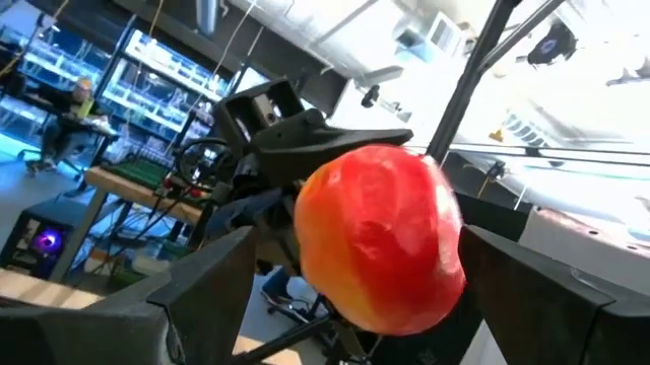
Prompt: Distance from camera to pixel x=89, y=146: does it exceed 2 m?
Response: Yes.

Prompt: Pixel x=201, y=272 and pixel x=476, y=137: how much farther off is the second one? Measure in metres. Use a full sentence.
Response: Pixel x=476, y=137 is more remote from the camera than pixel x=201, y=272 by 3.46 m.

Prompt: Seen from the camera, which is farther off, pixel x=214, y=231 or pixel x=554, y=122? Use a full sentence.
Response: Of pixel x=214, y=231 and pixel x=554, y=122, the more remote from the camera is pixel x=554, y=122.

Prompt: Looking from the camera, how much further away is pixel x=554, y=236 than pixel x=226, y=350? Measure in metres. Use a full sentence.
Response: The distance from the camera to pixel x=554, y=236 exceeds that to pixel x=226, y=350 by 1.97 m.

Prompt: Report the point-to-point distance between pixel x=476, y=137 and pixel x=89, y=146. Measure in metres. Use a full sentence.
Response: The segment joining pixel x=476, y=137 and pixel x=89, y=146 has a length of 4.33 m.

